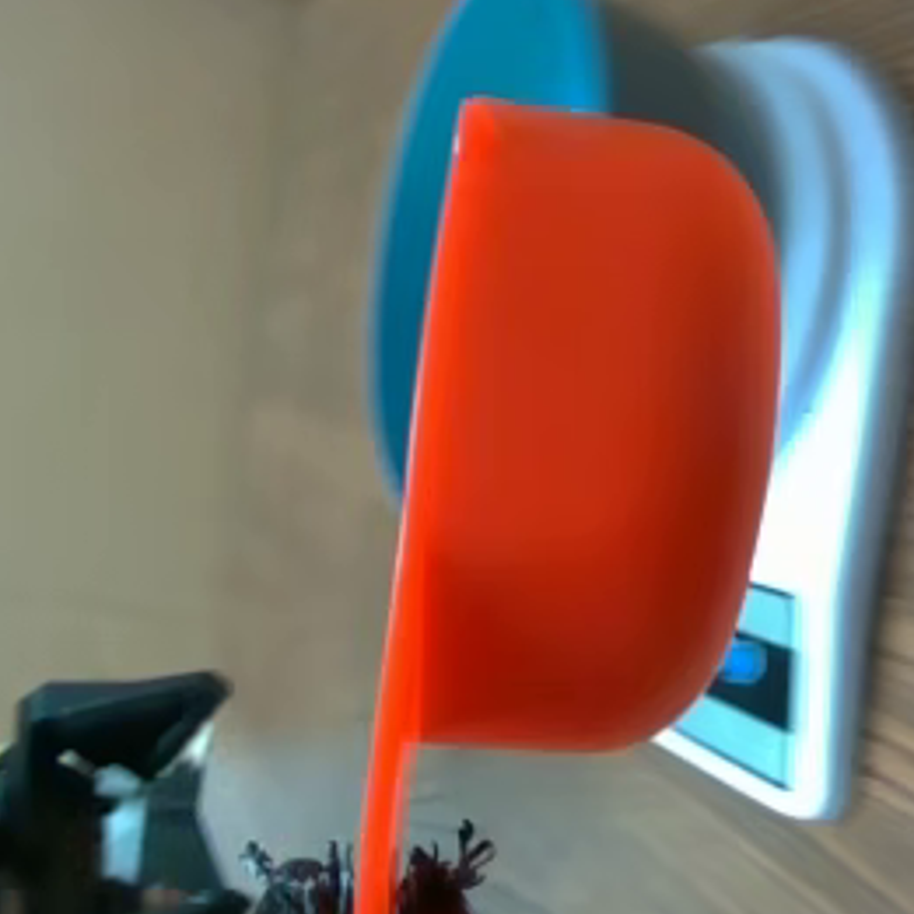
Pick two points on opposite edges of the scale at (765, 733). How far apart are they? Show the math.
True span ≈ 21.2 cm
Edge pixels: (772, 805), (822, 43)
Span in the image = √((822 − 772)² + (805 − 43)²) = 764 px
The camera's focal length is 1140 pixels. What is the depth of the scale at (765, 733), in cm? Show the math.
Depth = focal length × true span ÷ span in the image = 1140 × 21.2 ÷ 764 = 31.6 cm
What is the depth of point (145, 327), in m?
1.070
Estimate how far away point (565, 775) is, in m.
0.457
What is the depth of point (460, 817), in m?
0.552
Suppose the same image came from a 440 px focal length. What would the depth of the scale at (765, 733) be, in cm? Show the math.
Depth = focal length × true span ÷ span in the image = 440 × 21.2 ÷ 764 = 12.2 cm
